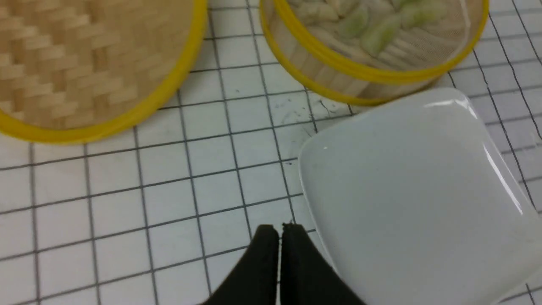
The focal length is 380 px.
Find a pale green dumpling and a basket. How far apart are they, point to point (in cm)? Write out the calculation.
Pale green dumpling: pixel (352, 24), depth ≈ 43.1 cm
Basket: pixel (366, 84), depth ≈ 39.5 cm
Offset across the image ≈ 7.4 cm
Depth offset = 43.1 − 39.5 = 3.6 cm
Total distance = √(offset across the image² + depth offset²) = √(7.4² + 3.6²) = 8.2 cm
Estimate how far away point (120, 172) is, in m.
0.377
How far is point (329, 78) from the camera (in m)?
0.406
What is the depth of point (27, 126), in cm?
36.7
